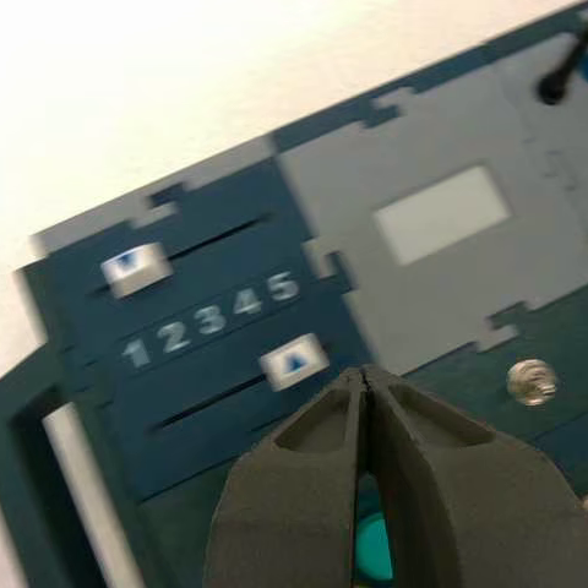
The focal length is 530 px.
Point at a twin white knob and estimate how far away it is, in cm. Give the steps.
Location: (132, 267)
Edges: (108, 282), (164, 254)
Apparent span = sqrt((164 - 108)^2 + (282 - 254)^2) = 63 px
Actual span ≈ 2.2 cm
Distance = focal length * actual span / apparent span = 530 * 2.2 / 63 = 18.5 cm
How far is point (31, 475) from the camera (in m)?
0.190
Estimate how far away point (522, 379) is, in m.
0.198
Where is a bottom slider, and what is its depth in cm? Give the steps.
Location: (292, 361)
Edges: (266, 375), (321, 348)
Apparent span = sqrt((321 - 266)^2 + (375 - 348)^2) = 61 px
Actual span ≈ 2.2 cm
Distance = focal length * actual span / apparent span = 530 * 2.2 / 61 = 19.1 cm
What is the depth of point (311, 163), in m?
0.209
